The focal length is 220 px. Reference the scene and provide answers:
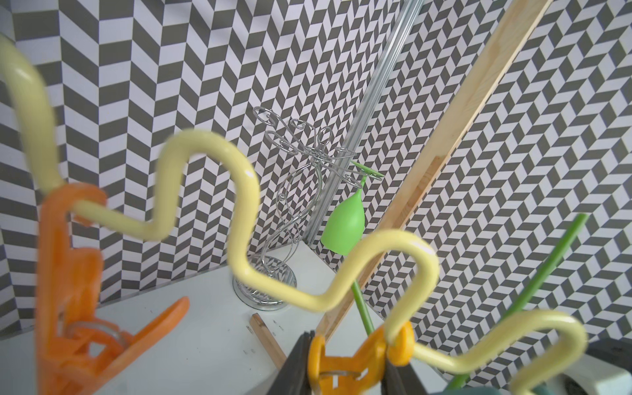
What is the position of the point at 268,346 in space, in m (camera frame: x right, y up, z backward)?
(-0.120, -0.228, -0.400)

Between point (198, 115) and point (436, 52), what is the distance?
0.521m

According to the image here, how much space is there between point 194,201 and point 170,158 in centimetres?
36.6

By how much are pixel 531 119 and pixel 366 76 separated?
35.8cm

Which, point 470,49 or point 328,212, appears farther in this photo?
point 328,212

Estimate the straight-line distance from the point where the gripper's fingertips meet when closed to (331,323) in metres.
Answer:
0.242

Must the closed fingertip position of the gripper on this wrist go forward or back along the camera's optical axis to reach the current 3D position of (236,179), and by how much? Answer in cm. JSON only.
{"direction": "back", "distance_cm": 2.7}

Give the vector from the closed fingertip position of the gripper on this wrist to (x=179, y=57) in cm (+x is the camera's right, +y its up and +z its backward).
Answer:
(-18.4, 22.3, -16.7)

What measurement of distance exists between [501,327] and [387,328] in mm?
45

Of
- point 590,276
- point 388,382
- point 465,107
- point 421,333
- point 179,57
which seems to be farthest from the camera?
point 421,333

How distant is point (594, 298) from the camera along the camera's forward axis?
1.438 feet

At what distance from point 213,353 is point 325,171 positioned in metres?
0.474

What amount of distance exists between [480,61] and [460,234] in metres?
0.424

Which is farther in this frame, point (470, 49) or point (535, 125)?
point (470, 49)

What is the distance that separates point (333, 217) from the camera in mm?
437

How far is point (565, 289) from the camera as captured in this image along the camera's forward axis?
0.461 metres

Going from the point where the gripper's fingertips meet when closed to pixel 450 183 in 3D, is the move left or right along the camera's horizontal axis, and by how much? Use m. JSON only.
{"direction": "right", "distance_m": 0.281}

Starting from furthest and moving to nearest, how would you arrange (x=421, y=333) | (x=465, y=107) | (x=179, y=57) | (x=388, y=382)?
1. (x=421, y=333)
2. (x=179, y=57)
3. (x=465, y=107)
4. (x=388, y=382)

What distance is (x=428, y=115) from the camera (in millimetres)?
540

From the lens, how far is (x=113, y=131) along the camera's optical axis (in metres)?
0.256

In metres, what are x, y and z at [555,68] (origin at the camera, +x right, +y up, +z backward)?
(0.422, 0.260, -0.423)

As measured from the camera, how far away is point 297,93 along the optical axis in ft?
1.366

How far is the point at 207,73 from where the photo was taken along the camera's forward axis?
29.3cm

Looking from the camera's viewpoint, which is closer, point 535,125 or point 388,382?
point 388,382

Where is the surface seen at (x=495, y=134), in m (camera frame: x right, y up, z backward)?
(0.351, 0.159, -0.484)

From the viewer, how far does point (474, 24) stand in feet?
1.546

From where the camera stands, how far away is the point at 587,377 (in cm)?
11.4
